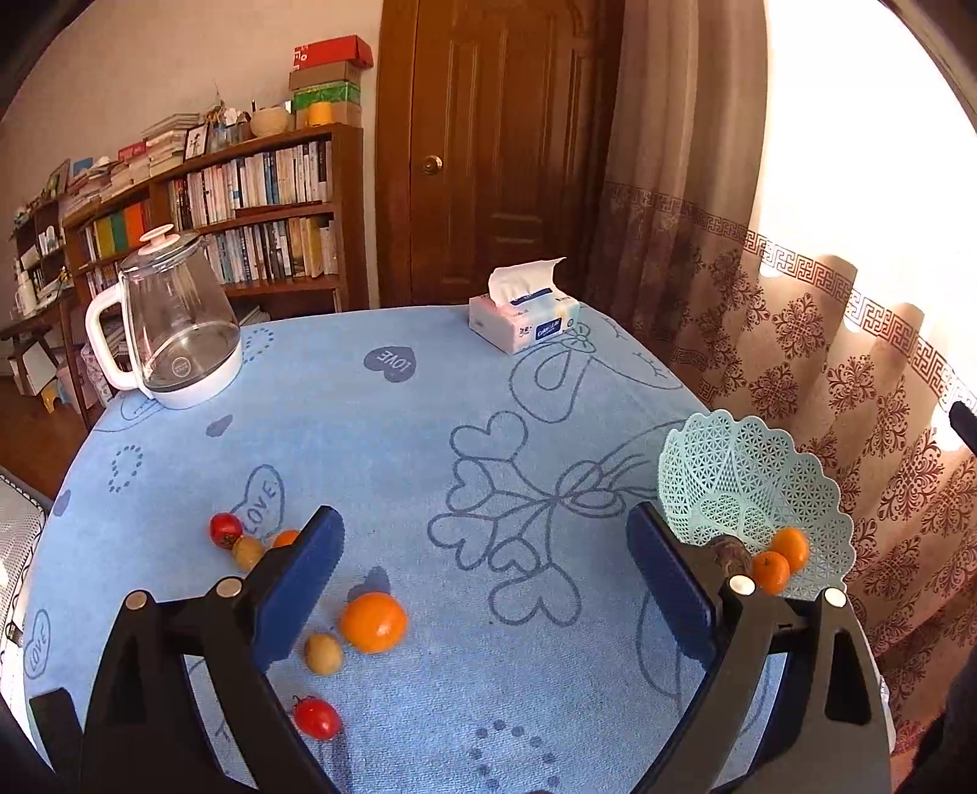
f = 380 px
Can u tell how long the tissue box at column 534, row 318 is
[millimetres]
Approx. 151 millimetres.

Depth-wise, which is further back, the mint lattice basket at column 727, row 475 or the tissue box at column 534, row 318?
The tissue box.

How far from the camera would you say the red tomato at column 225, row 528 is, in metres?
Approx. 0.224 metres.

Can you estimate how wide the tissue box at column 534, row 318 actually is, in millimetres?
Approx. 65 millimetres.

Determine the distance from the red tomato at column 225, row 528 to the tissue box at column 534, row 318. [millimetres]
Approx. 402 millimetres.

